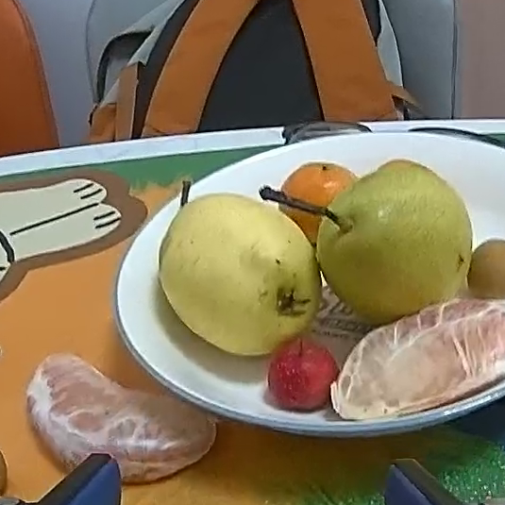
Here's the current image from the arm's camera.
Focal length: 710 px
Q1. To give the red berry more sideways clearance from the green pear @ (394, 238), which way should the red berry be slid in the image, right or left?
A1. left

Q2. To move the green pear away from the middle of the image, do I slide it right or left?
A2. right

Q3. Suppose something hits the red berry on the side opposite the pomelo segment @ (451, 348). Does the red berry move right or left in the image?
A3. right

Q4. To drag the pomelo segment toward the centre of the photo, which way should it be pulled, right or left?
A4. left

